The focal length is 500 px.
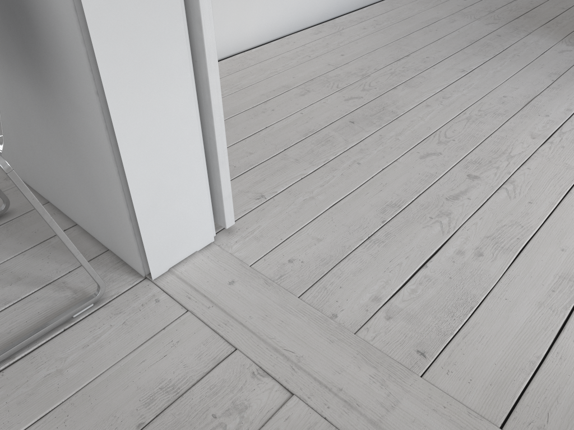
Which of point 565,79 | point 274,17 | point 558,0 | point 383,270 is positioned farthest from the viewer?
point 558,0

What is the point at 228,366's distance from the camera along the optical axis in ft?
3.54

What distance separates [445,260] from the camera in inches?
52.6

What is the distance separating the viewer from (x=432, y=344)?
43.9 inches

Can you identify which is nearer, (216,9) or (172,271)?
(172,271)

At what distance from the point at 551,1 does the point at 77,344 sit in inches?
141

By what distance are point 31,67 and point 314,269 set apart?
845 millimetres

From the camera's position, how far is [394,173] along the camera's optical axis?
1.68 metres

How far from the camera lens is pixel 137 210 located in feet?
3.81

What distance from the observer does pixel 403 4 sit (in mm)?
3346

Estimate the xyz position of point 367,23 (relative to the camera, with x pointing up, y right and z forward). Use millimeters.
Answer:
(1153, 489, 3021)

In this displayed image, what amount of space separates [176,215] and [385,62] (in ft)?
5.39

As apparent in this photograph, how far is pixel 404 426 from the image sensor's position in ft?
3.14

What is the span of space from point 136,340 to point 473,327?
2.55ft

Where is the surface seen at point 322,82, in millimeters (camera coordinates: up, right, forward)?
(612, 166, 2315)

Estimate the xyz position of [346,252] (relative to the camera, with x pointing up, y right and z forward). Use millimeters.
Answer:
(-107, 163, 1369)

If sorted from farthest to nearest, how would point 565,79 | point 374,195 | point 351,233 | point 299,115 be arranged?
point 565,79
point 299,115
point 374,195
point 351,233

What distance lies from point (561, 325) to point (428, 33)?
2.15 m

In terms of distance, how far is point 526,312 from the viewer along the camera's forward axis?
1.19 metres

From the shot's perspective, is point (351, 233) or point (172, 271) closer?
point (172, 271)

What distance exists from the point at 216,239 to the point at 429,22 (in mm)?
2276

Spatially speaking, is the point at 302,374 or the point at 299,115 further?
the point at 299,115

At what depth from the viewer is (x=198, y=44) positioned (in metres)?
1.11
